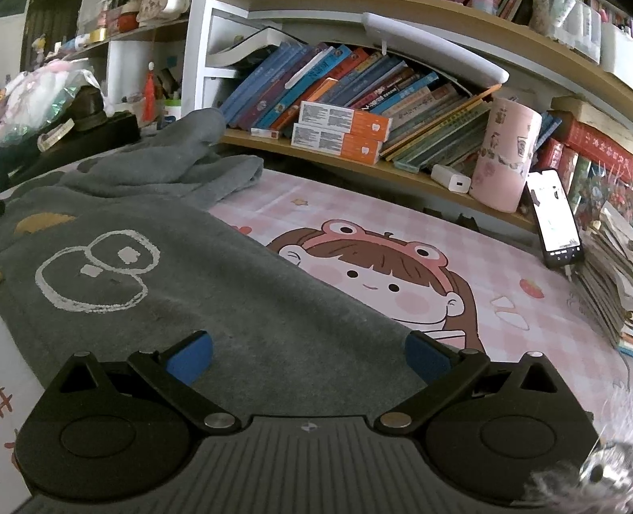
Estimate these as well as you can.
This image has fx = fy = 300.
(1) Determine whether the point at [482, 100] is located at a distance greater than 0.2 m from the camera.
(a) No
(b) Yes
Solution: b
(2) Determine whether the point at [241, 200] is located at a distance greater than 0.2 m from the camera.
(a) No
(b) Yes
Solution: b
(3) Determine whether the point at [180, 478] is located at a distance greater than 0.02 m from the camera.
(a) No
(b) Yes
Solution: b
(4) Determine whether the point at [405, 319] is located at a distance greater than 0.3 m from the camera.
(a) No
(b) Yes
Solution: a
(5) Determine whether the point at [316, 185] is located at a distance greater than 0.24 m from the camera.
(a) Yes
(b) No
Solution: a
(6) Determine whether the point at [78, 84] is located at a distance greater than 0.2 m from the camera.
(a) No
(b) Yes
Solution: b
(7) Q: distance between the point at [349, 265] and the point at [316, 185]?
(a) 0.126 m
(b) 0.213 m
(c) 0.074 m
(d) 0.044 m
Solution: b
